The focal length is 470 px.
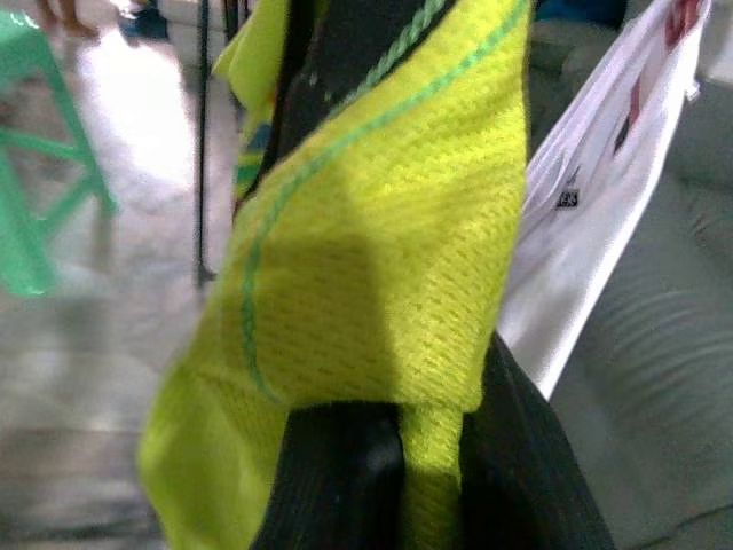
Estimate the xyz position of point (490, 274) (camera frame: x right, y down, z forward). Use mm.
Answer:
(16, 1, 60)

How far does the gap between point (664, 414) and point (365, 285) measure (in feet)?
2.150

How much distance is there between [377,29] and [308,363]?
0.148 ft

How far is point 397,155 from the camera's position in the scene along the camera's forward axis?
5.7 cm

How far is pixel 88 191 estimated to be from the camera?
0.986 meters

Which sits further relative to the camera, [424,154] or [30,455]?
[30,455]

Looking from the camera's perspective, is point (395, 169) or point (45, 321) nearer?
point (395, 169)

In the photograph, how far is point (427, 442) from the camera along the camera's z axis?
0.188 ft

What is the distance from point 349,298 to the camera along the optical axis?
5.5 centimetres

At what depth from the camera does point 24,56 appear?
792 mm

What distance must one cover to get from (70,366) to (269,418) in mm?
929

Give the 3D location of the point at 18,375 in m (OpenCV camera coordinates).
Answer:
(-0.607, 0.186, 0.810)

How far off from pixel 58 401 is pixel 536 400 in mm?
951

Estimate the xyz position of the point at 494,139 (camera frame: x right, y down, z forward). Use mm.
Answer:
(17, -17, 61)

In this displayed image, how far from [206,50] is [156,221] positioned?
428 mm

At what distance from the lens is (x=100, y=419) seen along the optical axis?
802 mm

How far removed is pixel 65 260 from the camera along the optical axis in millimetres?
938

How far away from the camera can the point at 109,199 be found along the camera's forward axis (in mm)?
1051

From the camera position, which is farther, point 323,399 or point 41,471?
point 41,471

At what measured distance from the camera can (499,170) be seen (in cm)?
6.2

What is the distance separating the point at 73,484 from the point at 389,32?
954mm
